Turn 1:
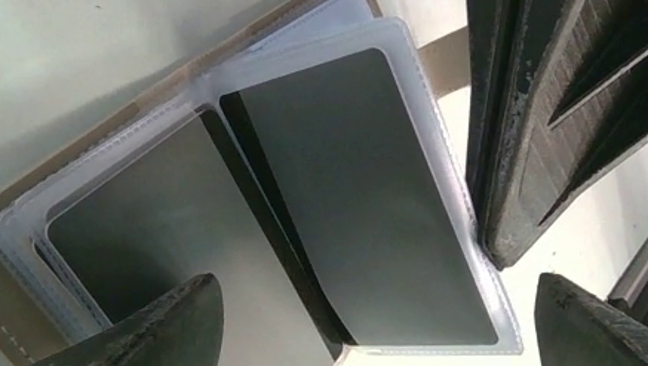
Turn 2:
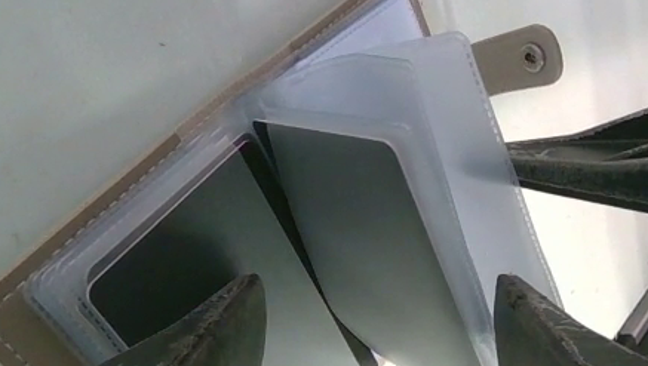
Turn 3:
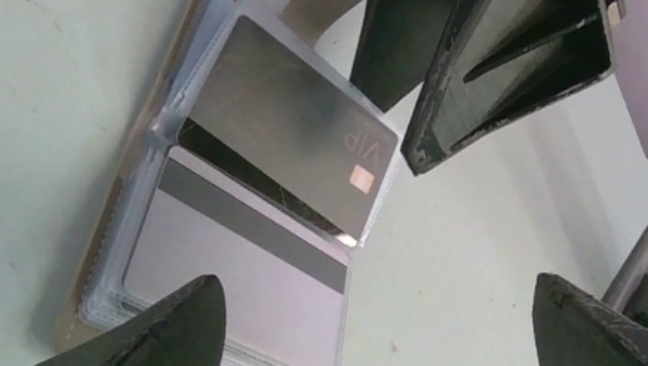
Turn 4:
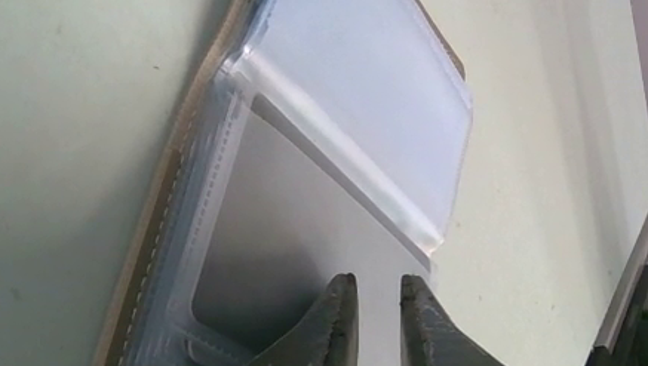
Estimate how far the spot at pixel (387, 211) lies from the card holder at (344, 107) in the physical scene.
3.1 centimetres
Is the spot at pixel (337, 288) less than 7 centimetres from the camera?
nope
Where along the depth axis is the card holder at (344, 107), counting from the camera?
16.7 centimetres
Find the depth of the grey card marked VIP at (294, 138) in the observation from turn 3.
24.5 centimetres
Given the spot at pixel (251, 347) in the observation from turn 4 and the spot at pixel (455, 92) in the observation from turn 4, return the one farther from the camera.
the spot at pixel (455, 92) in the observation from turn 4
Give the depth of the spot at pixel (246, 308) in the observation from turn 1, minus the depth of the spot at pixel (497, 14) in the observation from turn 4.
-13.0 centimetres
